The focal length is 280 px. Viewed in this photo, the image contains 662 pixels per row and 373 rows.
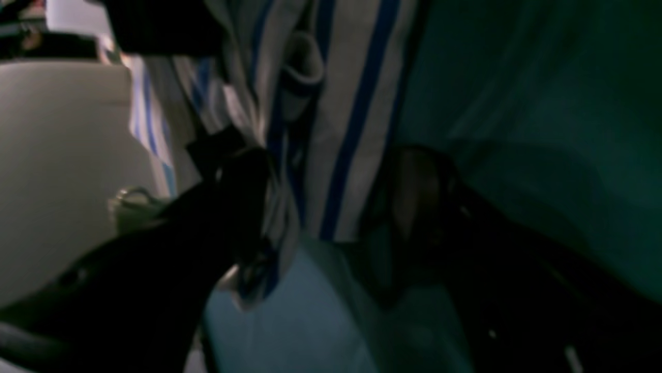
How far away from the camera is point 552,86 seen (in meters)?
0.078

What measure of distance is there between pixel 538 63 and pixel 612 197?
41mm

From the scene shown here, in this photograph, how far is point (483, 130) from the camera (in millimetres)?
93

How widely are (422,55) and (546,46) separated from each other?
0.128ft

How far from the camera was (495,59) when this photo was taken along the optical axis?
8.7 centimetres

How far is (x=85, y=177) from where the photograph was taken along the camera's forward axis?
1.883ft

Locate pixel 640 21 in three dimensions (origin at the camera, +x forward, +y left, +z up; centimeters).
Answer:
(6.3, -7.1, 3.9)

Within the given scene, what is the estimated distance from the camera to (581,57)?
7.2 centimetres

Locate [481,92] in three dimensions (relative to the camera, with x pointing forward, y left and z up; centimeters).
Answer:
(9.2, -4.8, 3.2)

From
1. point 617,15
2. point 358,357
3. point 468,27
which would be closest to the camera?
point 617,15

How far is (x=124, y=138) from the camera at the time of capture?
62.7 cm

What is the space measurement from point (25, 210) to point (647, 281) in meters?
0.796

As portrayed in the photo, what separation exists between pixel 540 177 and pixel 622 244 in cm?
2.5

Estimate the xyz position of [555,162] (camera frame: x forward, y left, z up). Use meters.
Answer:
(0.080, -0.063, 0.008)

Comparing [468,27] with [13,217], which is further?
[13,217]

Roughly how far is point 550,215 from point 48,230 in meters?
0.757

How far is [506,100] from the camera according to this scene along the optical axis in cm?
8.7

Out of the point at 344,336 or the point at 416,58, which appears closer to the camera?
the point at 416,58

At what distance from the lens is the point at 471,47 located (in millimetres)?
92

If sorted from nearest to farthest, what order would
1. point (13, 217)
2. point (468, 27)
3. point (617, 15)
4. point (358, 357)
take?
point (617, 15) < point (468, 27) < point (358, 357) < point (13, 217)

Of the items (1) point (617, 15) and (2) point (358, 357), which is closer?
(1) point (617, 15)

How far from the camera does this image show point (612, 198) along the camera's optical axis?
0.072 meters

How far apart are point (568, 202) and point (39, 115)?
0.829 m
